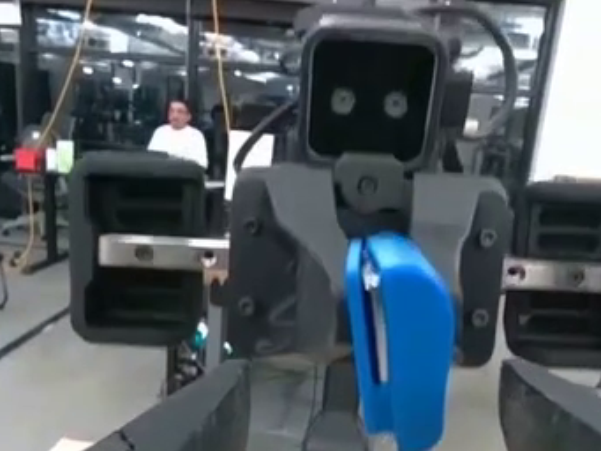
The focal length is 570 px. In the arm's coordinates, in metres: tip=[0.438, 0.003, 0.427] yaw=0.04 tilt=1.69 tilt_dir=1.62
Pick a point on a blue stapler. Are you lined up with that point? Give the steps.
Blue stapler: at (399, 296)
Spot straight below the gripper: (378, 383)
Gap right in the image ≈ 0.001 m
Gap up in the image ≈ -0.011 m (as if seen from straight overhead; perspective puts the point's pixel above the landing spot)
Image right, in the arm's axes = (cos(yaw), sin(yaw)) = (cos(0.04), sin(0.04)) = (0.999, 0.040)
Image up, in the arm's axes = (-sin(yaw), cos(yaw)) = (-0.040, 0.999)
Move = gap right · image right + gap up · image up = 0.001 · (0.999, 0.040) + (-0.011) · (-0.040, 0.999) = (0.001, -0.011) m
New position = tip + move = (0.438, 0.003) + (0.001, -0.011) = (0.439, -0.008) m
Distance to move = √(0.001² + (-0.011)²) = 0.011 m
Lined up (within 0.02 m)? 0.011 < 0.02, so yes
